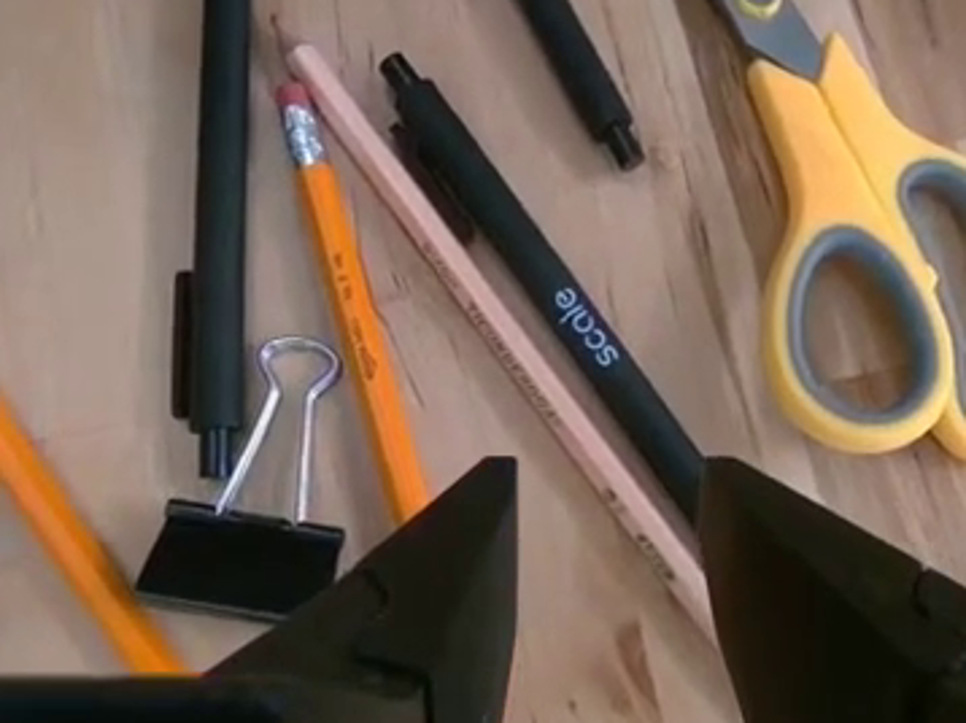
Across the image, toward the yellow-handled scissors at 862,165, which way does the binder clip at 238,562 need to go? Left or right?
right
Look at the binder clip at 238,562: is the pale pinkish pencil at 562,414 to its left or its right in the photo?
right
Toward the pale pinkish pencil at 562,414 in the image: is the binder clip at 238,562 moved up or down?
up
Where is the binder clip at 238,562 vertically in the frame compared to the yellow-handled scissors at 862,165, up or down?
down
